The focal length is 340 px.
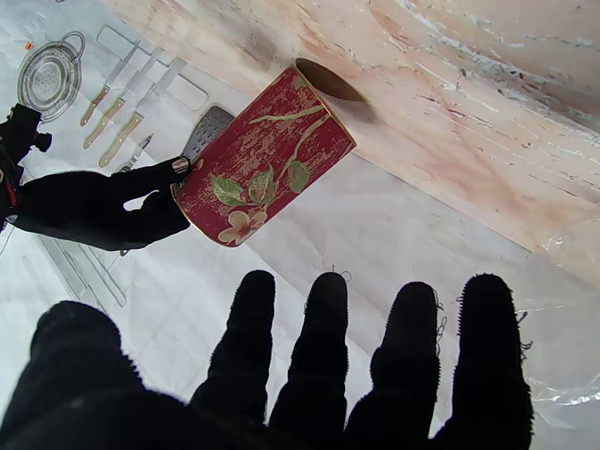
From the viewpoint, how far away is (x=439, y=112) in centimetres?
24.8

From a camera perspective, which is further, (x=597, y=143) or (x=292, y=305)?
(x=292, y=305)

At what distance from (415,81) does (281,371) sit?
0.444m

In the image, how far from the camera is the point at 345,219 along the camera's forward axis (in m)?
0.545

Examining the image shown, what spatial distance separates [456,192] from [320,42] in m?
0.248

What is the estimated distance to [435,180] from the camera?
42.4 centimetres

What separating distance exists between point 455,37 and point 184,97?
68.4 centimetres

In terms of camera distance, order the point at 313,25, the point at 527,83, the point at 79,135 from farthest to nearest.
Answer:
the point at 79,135, the point at 313,25, the point at 527,83

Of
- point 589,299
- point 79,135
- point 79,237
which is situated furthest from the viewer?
point 79,135

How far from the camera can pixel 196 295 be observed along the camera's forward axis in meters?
0.604

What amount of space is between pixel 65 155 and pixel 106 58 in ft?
0.877

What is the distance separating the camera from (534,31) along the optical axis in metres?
0.131

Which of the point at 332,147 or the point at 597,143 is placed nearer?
the point at 597,143

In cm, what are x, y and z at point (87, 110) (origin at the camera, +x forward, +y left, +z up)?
(85.2, 52.5, 28.1)

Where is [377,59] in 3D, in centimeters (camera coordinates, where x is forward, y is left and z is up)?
(23.3, -5.3, 11.2)

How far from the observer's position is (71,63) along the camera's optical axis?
93.2cm

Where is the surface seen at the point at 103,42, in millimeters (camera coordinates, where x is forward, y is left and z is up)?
(900, 511, 474)

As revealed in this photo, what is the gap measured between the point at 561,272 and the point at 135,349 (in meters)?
0.690

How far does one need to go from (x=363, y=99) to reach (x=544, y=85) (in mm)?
183

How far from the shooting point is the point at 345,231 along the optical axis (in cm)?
54.0

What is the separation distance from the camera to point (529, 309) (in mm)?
435

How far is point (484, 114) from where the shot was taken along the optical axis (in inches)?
8.29

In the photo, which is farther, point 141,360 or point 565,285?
point 141,360
